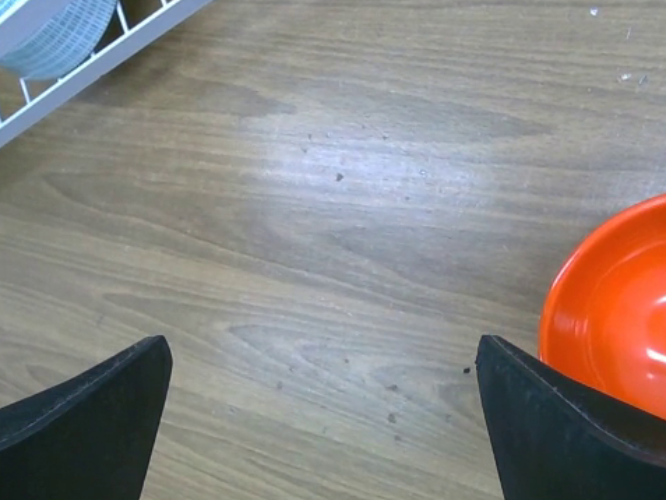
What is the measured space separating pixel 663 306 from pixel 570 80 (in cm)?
10.9

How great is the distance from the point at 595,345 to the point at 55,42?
295mm

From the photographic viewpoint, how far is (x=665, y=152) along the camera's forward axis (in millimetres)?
236

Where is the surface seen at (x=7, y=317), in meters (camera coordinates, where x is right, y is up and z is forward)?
(-0.236, -0.049, 0.396)

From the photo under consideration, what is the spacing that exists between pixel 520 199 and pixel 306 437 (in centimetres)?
17.1

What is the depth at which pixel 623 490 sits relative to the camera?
0.069m

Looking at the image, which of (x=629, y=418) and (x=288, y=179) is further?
(x=288, y=179)

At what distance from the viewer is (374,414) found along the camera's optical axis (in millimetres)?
287

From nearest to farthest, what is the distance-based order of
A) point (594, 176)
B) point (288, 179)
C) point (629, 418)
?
point (629, 418) < point (594, 176) < point (288, 179)

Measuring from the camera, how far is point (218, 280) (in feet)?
1.067

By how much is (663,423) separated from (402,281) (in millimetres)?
199

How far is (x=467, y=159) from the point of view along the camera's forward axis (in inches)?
10.59

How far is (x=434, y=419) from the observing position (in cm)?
27.4

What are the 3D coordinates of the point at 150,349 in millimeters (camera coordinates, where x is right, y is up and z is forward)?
(-45, -25, 136)

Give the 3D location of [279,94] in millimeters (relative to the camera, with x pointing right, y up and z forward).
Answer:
(-29, 86, 309)

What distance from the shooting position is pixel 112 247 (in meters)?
0.357

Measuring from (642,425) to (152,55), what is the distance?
340 millimetres

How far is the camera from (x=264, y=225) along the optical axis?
31.3 centimetres

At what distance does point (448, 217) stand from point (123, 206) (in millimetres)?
208

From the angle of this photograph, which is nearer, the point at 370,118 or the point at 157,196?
the point at 370,118

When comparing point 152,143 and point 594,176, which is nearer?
point 594,176

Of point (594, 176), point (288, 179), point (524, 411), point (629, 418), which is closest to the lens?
point (629, 418)

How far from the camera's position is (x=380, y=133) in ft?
0.940
